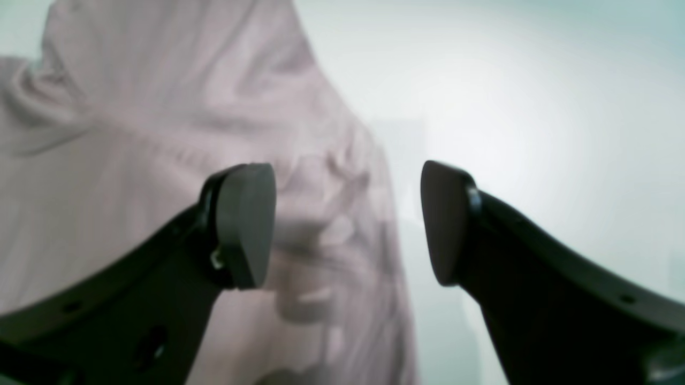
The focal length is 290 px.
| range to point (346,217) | 8 in |
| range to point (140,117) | 8 in |
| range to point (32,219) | 7 in |
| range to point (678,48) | 9 in |
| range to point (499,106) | 9 in |
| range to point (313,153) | 8 in |
